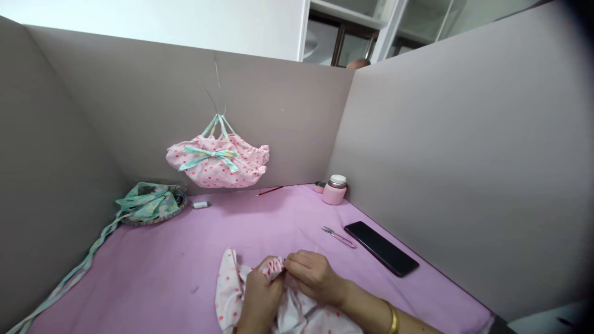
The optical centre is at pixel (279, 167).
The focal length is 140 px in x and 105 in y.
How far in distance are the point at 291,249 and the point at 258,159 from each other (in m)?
0.358

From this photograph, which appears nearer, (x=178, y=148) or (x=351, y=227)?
(x=178, y=148)

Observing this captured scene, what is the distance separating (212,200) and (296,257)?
445 millimetres

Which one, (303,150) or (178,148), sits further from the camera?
(303,150)

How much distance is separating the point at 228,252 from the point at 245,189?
1.177 feet

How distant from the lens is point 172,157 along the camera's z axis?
40.7cm

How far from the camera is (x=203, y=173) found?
1.335 feet

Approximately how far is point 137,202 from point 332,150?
745 millimetres

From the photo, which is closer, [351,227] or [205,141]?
[205,141]

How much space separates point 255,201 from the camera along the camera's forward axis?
582 mm

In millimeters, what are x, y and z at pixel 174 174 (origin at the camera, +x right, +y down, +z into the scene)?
(-395, 37, 542)

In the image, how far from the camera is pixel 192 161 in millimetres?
385

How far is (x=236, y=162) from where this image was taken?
0.421 metres

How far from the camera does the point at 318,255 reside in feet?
0.857

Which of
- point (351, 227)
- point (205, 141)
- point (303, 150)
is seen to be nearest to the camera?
point (205, 141)

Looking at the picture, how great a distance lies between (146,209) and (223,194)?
0.249 m

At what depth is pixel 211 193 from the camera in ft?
1.993

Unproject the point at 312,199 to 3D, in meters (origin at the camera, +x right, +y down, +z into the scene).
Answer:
(0.140, 0.177, 0.603)

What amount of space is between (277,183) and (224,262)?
41.6 centimetres

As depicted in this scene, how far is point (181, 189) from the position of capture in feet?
1.799

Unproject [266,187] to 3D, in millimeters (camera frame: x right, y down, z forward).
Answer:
(-61, 127, 693)

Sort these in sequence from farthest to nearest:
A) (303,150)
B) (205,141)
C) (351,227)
(303,150), (351,227), (205,141)

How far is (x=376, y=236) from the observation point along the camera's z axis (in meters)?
0.427
